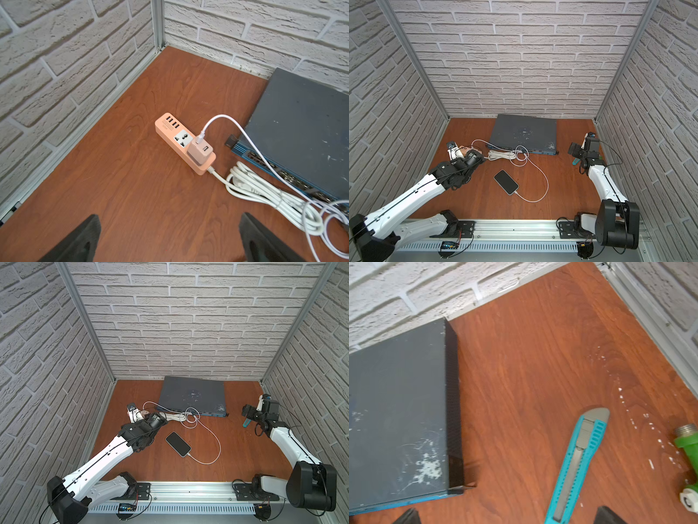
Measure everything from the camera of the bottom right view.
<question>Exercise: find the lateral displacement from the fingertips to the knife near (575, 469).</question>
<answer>Right: 8.1 cm</answer>
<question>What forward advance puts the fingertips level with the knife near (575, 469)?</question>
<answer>Approx. 11.6 cm</answer>
